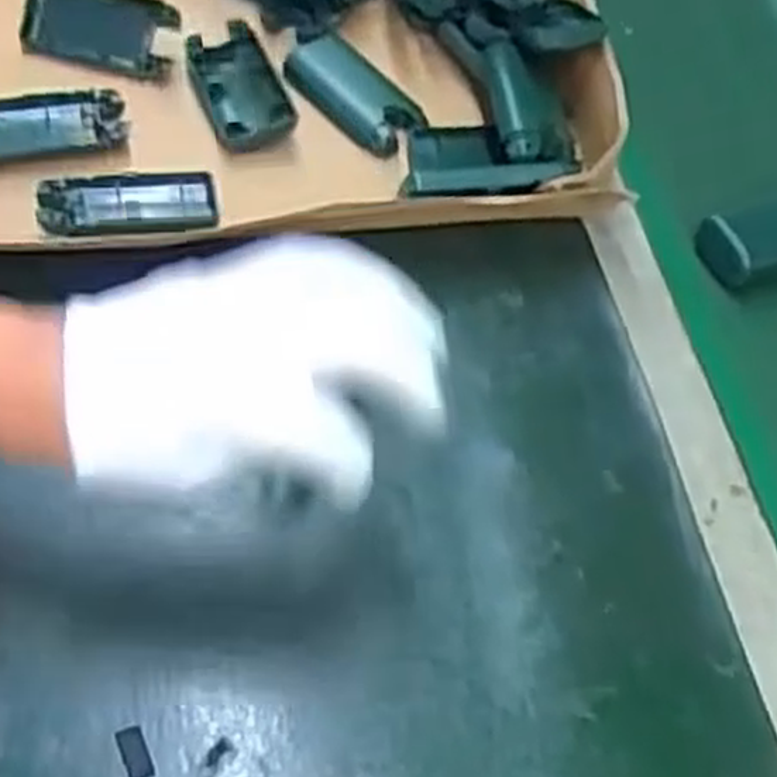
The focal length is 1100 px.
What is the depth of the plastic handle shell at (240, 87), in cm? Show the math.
Edge pixels: (198, 35), (255, 152)
Actual size ≈ 7.6 cm
Size in the image = √((255 - 198)² + (152 - 35)²) = 130 px
Distance from the camera = focal length × actual size / size in the image = 1100 × 7.6 / 130 = 64.3 cm
